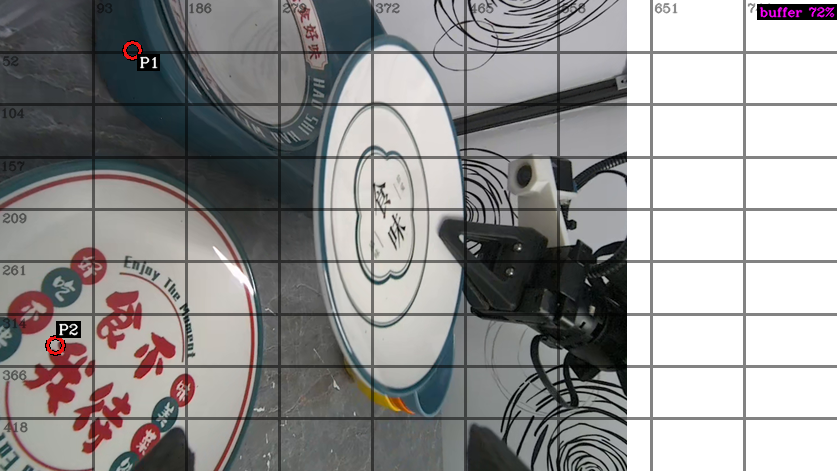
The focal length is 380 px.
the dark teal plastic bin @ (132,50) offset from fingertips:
0.098m to the left, 0.076m up, 0.149m forward
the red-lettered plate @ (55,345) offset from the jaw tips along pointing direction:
0.079m
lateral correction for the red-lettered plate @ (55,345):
left
